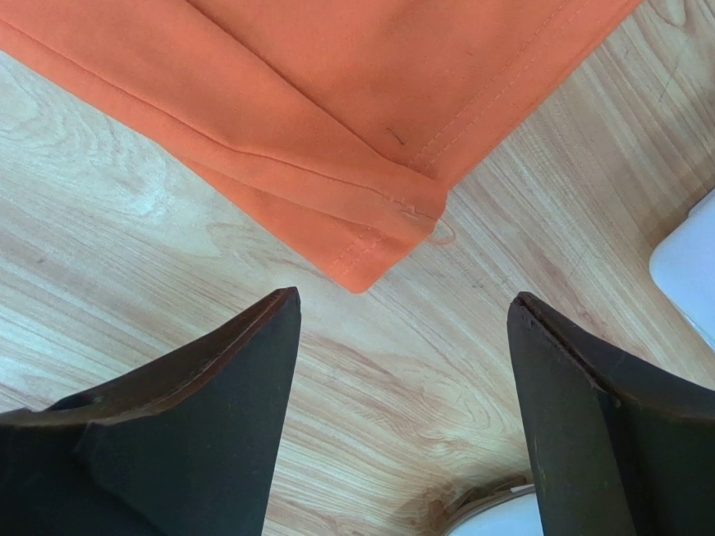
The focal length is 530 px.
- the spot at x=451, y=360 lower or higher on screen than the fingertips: lower
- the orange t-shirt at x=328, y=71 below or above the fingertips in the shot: above
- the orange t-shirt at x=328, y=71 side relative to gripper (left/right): left
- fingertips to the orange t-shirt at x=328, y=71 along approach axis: 8.2 cm
